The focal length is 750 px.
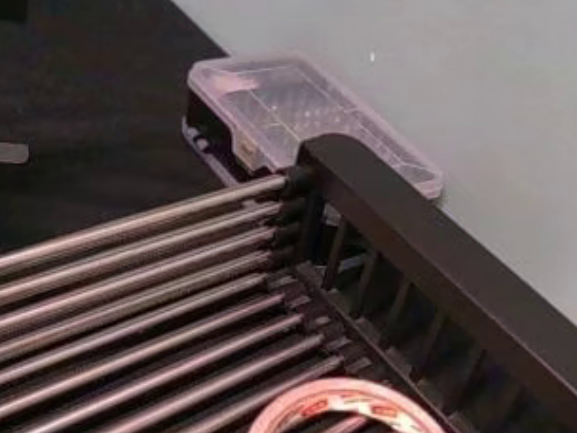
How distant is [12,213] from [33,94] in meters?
0.124

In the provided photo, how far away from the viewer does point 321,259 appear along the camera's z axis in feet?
1.299

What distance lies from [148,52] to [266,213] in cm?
27.7

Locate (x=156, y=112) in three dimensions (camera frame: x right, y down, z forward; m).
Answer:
(-0.086, -0.068, 0.523)

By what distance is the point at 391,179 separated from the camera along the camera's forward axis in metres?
0.348

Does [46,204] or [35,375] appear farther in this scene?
[46,204]

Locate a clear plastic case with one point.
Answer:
(285, 105)

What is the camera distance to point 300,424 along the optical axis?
0.326m

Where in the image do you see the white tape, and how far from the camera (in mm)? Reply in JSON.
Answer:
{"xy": [357, 407], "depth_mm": 324}

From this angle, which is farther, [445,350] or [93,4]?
[93,4]

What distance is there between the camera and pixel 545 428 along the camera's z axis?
11.05 inches

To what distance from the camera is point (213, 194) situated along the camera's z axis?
0.333 meters

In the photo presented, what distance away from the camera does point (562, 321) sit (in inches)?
11.32

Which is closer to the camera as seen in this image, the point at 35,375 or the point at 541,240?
the point at 35,375

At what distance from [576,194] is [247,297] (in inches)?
6.86

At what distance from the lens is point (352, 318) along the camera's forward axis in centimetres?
36.5

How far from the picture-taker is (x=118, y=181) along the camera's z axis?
18.01 inches

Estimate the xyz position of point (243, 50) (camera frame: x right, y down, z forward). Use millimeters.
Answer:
(-32, -127, 595)

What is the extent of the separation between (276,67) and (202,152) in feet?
0.242
